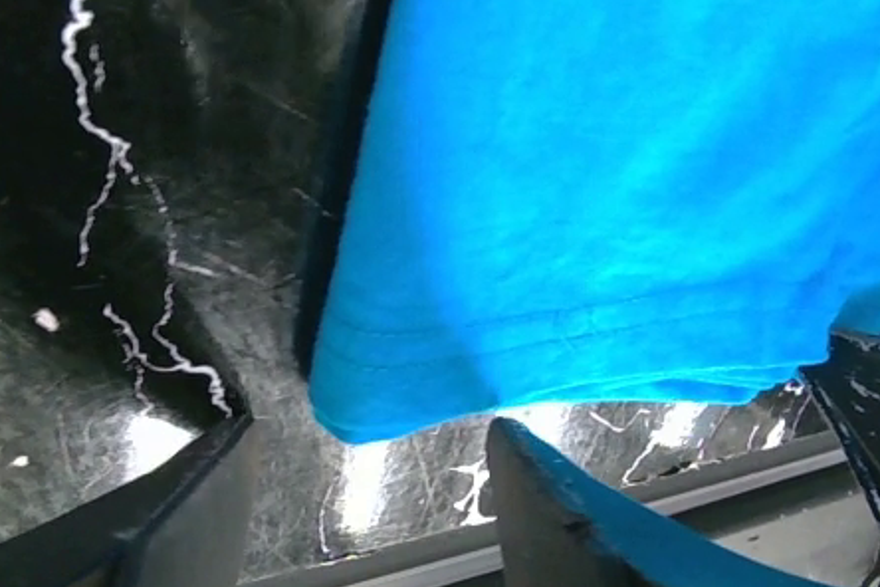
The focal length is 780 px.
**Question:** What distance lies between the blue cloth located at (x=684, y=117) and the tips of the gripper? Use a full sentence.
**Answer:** Right now, the blue cloth located at (x=684, y=117) is 8.2 cm from the gripper tips.

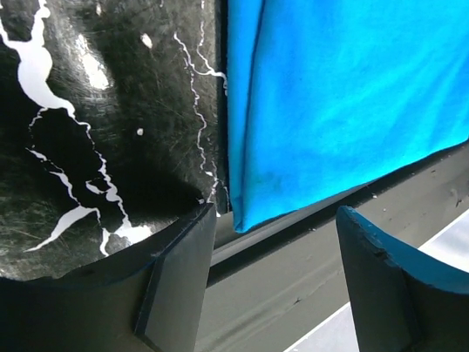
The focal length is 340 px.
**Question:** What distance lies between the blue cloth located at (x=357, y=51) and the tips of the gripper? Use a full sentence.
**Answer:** Right now, the blue cloth located at (x=357, y=51) is 7.8 cm from the gripper tips.

